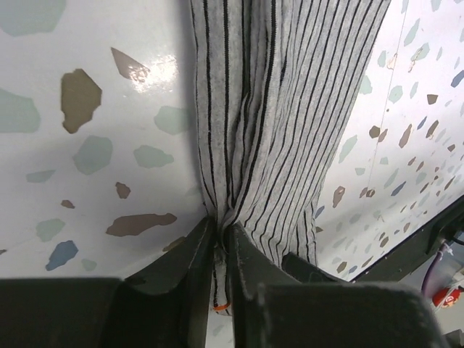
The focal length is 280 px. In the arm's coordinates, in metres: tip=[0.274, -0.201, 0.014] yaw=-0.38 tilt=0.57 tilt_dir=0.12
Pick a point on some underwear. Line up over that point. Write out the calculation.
Underwear: pixel (289, 101)
Spot straight below the gripper: (221, 223)
Error right in the image ≈ 0.033 m
Error up in the image ≈ 0.061 m
Image right, in the arm's axes = (cos(yaw), sin(yaw)) = (cos(-0.38), sin(-0.38)) = (0.929, -0.371)
Image up, in the arm's axes = (-sin(yaw), cos(yaw)) = (0.371, 0.929)
Move = error right * image right + error up * image up = 0.033 * (0.929, -0.371) + 0.061 * (0.371, 0.929) = (0.053, 0.044) m
Target = tip + move = (0.274, -0.201) + (0.053, 0.044) = (0.327, -0.157) m
Distance to move = sqrt(0.053^2 + 0.044^2) = 0.069 m
Lined up before the move (within 0.02 m)? 0.069 >= 0.02, so no
